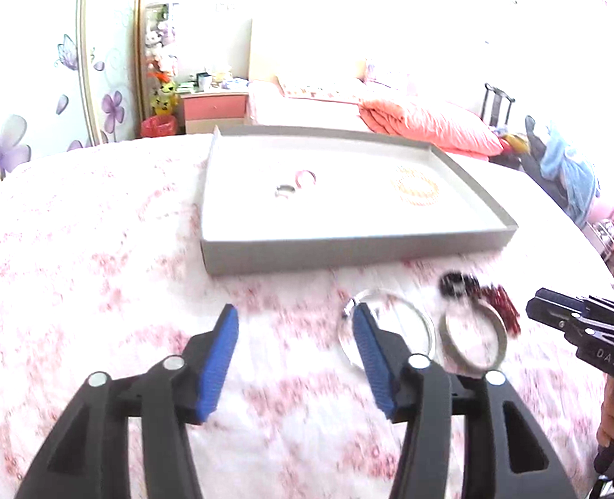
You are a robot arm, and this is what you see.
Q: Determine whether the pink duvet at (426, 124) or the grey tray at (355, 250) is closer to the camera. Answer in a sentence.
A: Weighing the pink duvet at (426, 124) against the grey tray at (355, 250) for camera distance, the nearer is the grey tray.
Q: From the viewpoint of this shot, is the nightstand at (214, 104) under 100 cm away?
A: Nope
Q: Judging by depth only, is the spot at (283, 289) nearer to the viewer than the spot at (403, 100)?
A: Yep
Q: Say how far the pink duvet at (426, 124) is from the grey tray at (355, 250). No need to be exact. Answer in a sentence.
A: The 3D distance between the pink duvet at (426, 124) and the grey tray at (355, 250) comes to 116 cm.
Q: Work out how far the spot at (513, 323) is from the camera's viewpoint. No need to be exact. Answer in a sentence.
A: In this image, the depth of the spot at (513, 323) is roughly 18 cm.
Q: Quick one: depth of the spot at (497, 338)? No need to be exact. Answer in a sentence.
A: The distance between the lens and the spot at (497, 338) is 18 cm.
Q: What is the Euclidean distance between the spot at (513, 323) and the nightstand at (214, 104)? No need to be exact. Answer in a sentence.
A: The segment joining the spot at (513, 323) and the nightstand at (214, 104) has a length of 194 cm.
